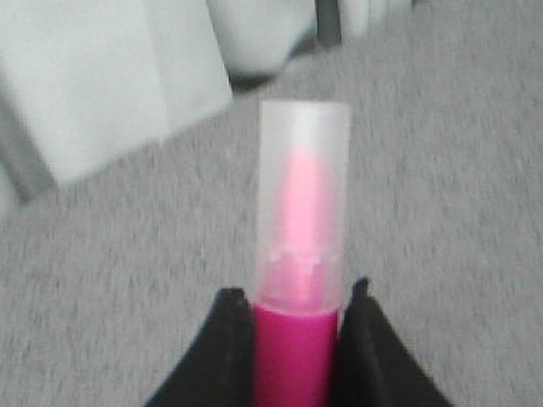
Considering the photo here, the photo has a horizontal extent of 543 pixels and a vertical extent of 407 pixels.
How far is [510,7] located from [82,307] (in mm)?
383

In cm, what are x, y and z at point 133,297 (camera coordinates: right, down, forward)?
(-7.0, 4.8, 37.0)

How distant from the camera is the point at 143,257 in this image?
1.265 ft

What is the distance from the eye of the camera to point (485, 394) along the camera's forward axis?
328 millimetres

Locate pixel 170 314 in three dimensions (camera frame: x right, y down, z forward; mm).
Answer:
(-50, 55, 362)

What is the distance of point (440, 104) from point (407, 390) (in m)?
0.396

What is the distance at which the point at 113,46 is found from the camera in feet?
1.229

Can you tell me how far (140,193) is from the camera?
0.415 metres

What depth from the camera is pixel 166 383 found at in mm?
86

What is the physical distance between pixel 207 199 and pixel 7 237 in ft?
0.361

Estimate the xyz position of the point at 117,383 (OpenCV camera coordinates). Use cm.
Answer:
(-7.1, 8.3, 33.9)

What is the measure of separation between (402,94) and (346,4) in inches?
3.65

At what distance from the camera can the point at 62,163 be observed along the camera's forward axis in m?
0.415

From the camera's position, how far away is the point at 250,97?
467mm

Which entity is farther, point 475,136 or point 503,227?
point 475,136

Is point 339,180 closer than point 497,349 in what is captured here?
Yes

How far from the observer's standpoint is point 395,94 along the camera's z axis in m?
0.467

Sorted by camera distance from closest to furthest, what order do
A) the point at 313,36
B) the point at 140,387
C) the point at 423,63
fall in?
the point at 140,387 < the point at 423,63 < the point at 313,36

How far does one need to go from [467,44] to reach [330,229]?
0.430m

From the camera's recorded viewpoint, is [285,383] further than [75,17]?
No

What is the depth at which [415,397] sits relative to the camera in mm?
84

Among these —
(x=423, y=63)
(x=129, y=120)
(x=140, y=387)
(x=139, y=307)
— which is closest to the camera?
(x=140, y=387)

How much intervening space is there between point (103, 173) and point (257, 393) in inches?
13.28
